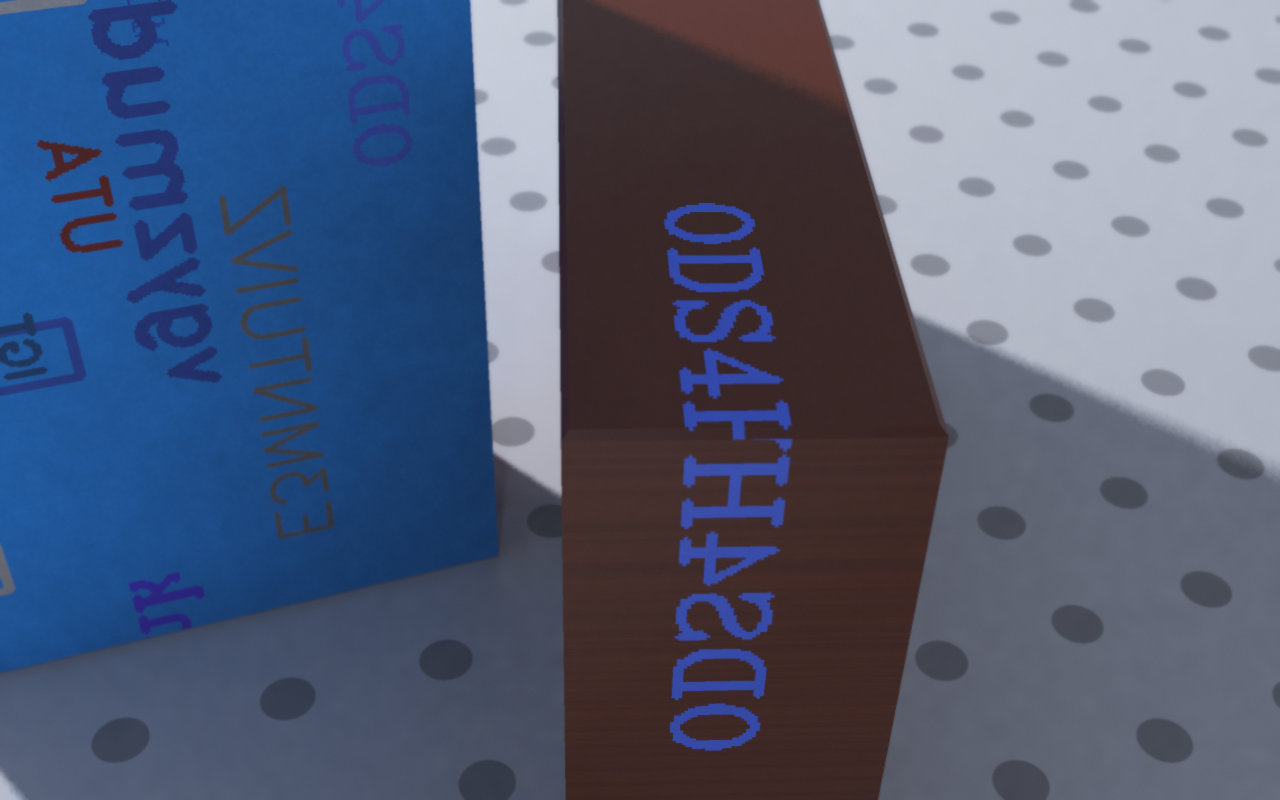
Compute the depth of point (1134,305) in camera coordinates. [inches]
12.8
What's the z-distance of point (761,322) from the camera in inches?
6.2
How far does the camera sit from point (7,163) in inches?
7.6
quick q: point (366,78) under 10in from the cam? Write 1 for yes and 0 for no.
1
What distance is point (645,161) from the camera at in inches?
7.1
